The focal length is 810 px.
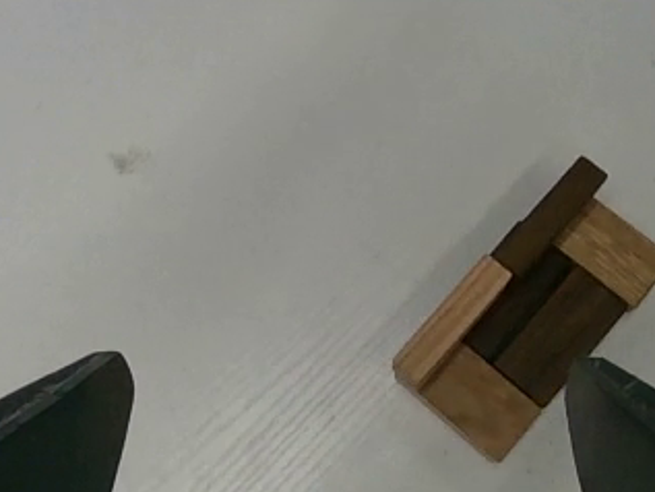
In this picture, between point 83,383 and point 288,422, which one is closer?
point 83,383

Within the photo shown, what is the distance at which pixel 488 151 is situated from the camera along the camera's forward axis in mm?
400

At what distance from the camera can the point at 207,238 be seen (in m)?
0.400

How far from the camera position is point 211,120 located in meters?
0.417

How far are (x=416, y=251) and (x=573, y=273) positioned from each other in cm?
7.7

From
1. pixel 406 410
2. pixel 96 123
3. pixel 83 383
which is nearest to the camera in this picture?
pixel 83 383

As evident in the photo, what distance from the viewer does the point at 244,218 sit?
40.1cm

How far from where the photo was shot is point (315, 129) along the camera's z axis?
0.411 m

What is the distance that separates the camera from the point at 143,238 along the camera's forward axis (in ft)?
1.321

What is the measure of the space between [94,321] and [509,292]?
0.646 ft

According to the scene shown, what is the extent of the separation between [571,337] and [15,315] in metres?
0.262

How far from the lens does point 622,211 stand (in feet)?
1.268

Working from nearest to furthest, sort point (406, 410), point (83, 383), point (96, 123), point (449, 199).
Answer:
point (83, 383)
point (406, 410)
point (449, 199)
point (96, 123)

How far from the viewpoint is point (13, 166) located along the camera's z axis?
419 mm

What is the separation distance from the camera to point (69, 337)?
392 millimetres

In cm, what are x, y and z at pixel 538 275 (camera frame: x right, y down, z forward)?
(9.3, 1.3, 35.1)

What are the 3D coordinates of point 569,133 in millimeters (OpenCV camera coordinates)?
(121, -56, 399)

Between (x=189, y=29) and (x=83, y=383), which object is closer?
(x=83, y=383)

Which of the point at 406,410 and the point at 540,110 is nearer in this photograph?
the point at 406,410

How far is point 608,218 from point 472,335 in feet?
0.270

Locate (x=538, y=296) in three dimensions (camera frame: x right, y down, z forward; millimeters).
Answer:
(93, 22, 350)

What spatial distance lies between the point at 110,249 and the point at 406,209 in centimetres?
14.6

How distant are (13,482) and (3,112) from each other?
36.0cm
